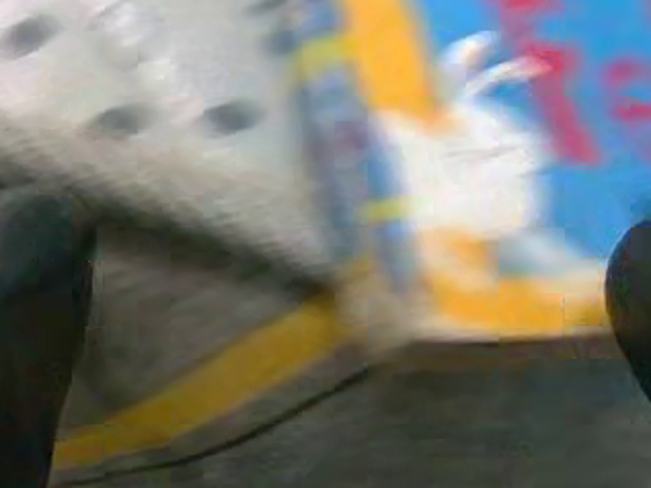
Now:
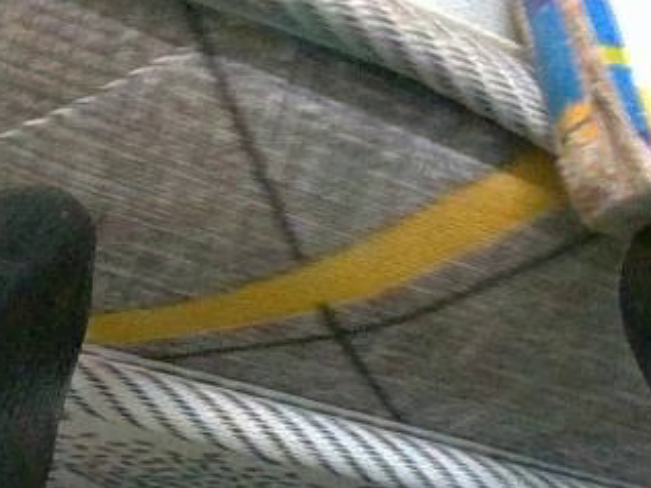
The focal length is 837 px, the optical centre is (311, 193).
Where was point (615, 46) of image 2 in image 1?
[395, 197]
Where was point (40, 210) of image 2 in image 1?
on the gripper
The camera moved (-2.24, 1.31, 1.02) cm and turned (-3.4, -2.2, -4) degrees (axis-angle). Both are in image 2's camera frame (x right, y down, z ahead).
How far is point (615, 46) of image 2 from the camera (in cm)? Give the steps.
Match in image 1: (395, 197)
Lens distortion: small
Corrected for the turn = (395, 197) rotated by (3.4, 2.2, 4) degrees = (429, 154)
Parallax in x = 429 − 615 = -186 px
Pixels from centre = 429 − 311 = 118 px
Depth = (focal length × move right − pixels from centre × move ahead) / parallax = (837 × (-2.24) − 118 × 1.02) / (-186) = (-1874.88 − 120.36) / (-186) = -1995.24 / (-186) = 10.7 cm
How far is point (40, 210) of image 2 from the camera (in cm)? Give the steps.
Match in image 1: it moves with the camera, so can't triangulate
Depth by eye ≈ 8.8 cm
